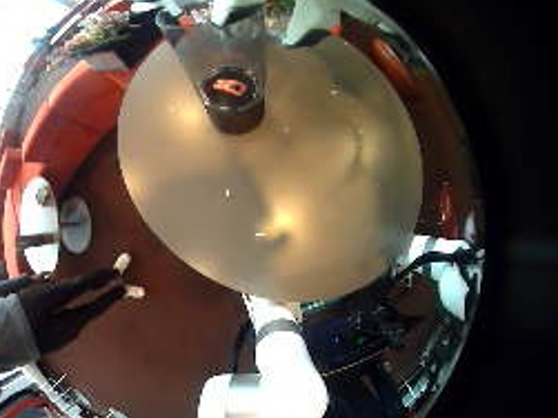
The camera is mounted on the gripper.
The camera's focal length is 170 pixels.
Tell me the distance from the camera to point 203,374.
(A) 319 millimetres
(B) 553 millimetres
(C) 958 millimetres
Answer: C
I wonder if point 325,332 is further away from the camera than point 138,276.
(A) No
(B) Yes
Answer: A
Which is nearer to the camera, would you say: point 116,138 or point 283,163?
(A) point 116,138
(B) point 283,163
Answer: B
Looking at this photo, what's the depth of point 279,92?
(A) 212 millimetres
(B) 374 millimetres
Answer: B
Please report the distance between the lens and point 50,158.
(A) 692 millimetres
(B) 1157 millimetres
(C) 248 millimetres
(D) 414 millimetres
Answer: D
Can you measure point 325,332 to point 138,276?
(A) 1918 millimetres
(B) 1310 millimetres
Answer: B
